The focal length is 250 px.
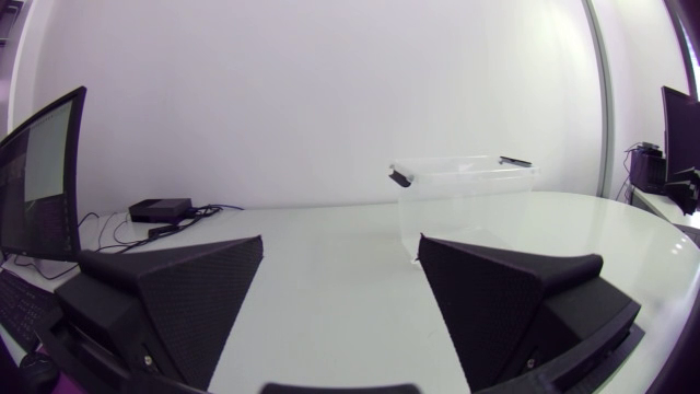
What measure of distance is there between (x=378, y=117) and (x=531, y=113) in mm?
652

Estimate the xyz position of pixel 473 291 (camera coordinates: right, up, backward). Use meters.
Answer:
(0.045, -0.039, -0.069)

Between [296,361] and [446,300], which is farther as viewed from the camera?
[296,361]

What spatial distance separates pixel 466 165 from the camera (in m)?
0.528

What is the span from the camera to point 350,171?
792 millimetres

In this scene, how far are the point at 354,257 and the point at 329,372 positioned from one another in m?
0.273

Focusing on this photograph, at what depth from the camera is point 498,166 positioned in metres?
0.502

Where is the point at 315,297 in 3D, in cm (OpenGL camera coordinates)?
(-3.8, -18.5, -35.4)

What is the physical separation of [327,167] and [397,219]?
27.6 cm

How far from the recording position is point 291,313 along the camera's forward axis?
0.316 meters

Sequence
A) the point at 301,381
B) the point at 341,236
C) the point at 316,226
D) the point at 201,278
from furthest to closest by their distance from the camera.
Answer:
the point at 316,226 > the point at 341,236 > the point at 301,381 > the point at 201,278

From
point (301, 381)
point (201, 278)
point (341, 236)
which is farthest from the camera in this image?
point (341, 236)

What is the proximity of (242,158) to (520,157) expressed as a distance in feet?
3.404

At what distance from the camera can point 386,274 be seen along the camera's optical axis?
0.408 metres

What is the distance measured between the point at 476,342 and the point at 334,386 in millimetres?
211

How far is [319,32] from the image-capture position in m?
0.692

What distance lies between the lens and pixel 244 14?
2.181ft

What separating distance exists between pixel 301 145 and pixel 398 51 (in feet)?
1.438

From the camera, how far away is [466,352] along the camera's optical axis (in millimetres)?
67

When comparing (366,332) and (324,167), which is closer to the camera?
(366,332)

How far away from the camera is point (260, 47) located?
69.6 centimetres

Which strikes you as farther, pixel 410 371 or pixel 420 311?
pixel 420 311

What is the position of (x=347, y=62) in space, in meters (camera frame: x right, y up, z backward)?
(0.024, 0.362, -0.718)
